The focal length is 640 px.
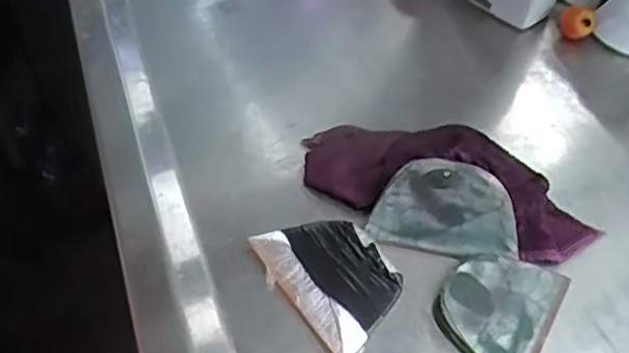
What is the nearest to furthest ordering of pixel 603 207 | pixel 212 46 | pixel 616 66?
1. pixel 603 207
2. pixel 616 66
3. pixel 212 46

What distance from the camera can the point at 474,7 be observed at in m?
0.56

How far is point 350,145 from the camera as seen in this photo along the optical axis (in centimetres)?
41.4

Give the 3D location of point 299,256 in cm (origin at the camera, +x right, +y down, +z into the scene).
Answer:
(-0.8, 4.5, 36.2)

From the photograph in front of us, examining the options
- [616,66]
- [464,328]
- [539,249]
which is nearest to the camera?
[464,328]

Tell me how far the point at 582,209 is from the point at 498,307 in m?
0.11

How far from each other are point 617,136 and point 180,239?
0.32m

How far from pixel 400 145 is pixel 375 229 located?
0.06m

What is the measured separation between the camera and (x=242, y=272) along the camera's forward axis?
36.1cm

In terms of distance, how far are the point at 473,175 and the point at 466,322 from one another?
9.1cm

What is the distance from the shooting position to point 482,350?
0.33 m

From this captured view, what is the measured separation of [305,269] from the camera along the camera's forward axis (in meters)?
0.36

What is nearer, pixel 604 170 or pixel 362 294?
pixel 362 294

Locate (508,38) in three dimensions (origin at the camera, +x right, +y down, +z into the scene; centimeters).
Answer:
(16.4, -11.7, 54.5)

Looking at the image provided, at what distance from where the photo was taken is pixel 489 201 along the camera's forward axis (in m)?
0.38

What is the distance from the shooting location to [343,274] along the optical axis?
35.0 centimetres

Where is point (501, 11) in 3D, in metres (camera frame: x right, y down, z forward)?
(0.158, -0.140, 0.543)

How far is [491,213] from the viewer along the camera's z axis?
0.38m

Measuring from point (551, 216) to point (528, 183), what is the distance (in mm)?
24

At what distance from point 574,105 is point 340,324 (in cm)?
27.4

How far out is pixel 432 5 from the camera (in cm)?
58.6

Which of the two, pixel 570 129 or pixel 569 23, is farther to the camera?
pixel 569 23

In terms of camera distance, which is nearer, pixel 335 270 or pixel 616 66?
pixel 335 270
